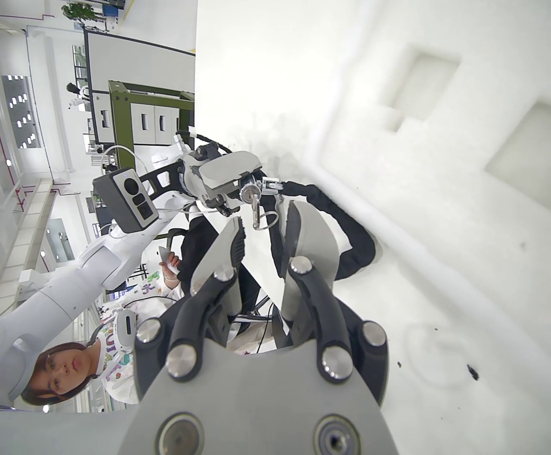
[request] Along the viewing direction, how far away is the surface at 152,59? Roughly is fine.
[reply] 5 ft.
[request] Along the viewing direction, how far away is the surface at 50,191? Roughly is fine.
[reply] 16 ft.
[request] Along the viewing direction, how far away is the surface at 70,119? Roughly is fine.
[reply] 15 ft.
[request] Along the viewing direction, how far away is the surface at 47,222? Roughly is fine.
[reply] 16 ft.
[request] Order the surface at 210,21 and the surface at 115,182 by distance to the camera: which is closest?
[reply] The surface at 115,182.
